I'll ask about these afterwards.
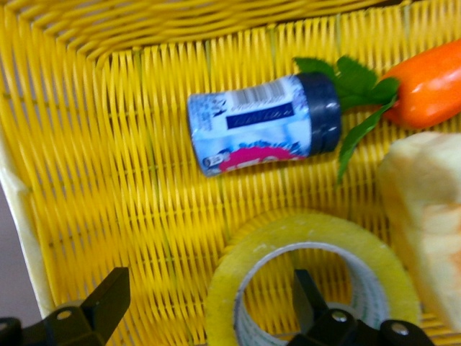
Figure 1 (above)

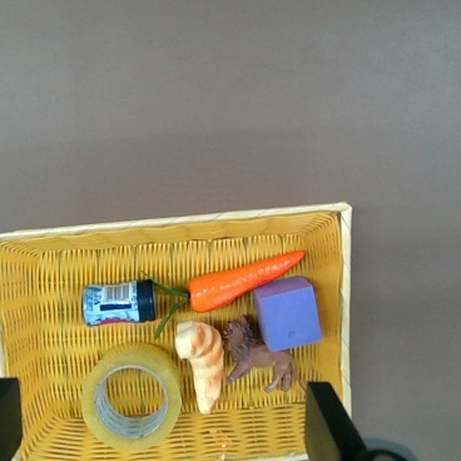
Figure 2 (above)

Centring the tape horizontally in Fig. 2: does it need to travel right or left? right
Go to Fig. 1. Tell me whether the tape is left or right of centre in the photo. right
